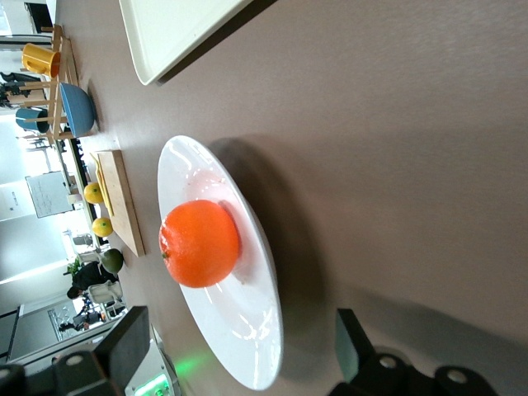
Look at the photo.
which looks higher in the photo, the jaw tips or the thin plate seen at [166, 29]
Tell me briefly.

The thin plate seen at [166, 29] is higher in the photo.

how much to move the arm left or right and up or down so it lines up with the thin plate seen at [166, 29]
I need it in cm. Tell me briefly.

Approximately 8.5 cm left and 20.7 cm up.

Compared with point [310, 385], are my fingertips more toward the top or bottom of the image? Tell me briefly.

The fingertips are nearer the top of the image than point [310, 385].

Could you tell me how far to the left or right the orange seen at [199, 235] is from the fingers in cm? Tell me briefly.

4.1 cm left, roughly.

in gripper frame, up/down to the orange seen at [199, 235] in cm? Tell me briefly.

2.1 cm up in the tool frame.

